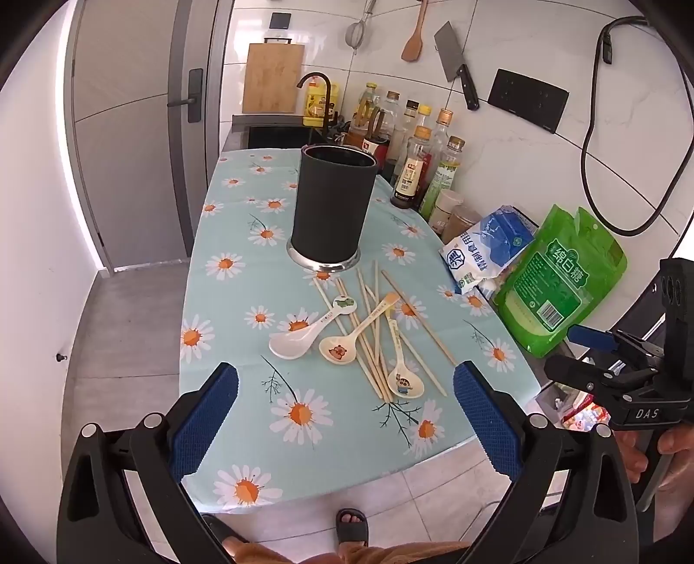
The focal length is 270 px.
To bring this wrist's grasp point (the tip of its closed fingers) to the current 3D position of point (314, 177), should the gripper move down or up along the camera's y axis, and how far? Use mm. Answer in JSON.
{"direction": "up", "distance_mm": 175}

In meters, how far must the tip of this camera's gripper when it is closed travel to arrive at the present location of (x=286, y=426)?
0.16

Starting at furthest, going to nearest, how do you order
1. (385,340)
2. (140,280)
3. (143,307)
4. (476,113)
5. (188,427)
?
(140,280) > (143,307) > (476,113) > (385,340) > (188,427)

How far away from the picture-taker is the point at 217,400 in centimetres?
8.5

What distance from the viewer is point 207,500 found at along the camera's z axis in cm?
16.2

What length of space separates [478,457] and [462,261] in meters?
1.17

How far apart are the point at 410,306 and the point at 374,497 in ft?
3.15

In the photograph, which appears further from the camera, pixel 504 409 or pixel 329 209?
pixel 329 209

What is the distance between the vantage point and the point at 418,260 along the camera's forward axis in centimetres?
47.2

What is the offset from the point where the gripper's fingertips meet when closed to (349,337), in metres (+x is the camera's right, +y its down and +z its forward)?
(0.001, 0.022, 0.188)

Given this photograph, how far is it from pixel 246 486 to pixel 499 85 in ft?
2.38

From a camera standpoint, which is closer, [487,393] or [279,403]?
[487,393]

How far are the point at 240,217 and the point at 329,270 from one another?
0.706ft

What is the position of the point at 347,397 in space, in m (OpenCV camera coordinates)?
(-0.002, 0.115, 0.273)

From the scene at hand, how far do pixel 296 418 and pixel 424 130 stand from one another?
0.57m

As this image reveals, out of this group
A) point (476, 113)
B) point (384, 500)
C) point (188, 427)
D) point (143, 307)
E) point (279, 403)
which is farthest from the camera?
point (143, 307)

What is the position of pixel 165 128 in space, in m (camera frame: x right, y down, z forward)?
(-0.903, -0.795, 0.903)

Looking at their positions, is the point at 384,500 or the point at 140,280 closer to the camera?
the point at 384,500

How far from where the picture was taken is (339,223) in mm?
356

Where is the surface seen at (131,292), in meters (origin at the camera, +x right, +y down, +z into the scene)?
(-1.363, 0.011, 1.277)

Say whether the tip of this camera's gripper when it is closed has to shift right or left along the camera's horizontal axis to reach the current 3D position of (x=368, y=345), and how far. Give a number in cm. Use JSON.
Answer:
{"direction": "right", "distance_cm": 2.4}

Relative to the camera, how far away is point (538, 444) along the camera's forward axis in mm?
54

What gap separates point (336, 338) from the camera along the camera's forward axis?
0.32 m

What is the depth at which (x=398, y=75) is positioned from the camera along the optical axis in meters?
0.66

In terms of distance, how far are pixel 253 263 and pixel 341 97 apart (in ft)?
3.79

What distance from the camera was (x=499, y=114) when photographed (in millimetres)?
387

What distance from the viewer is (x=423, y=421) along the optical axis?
264 mm
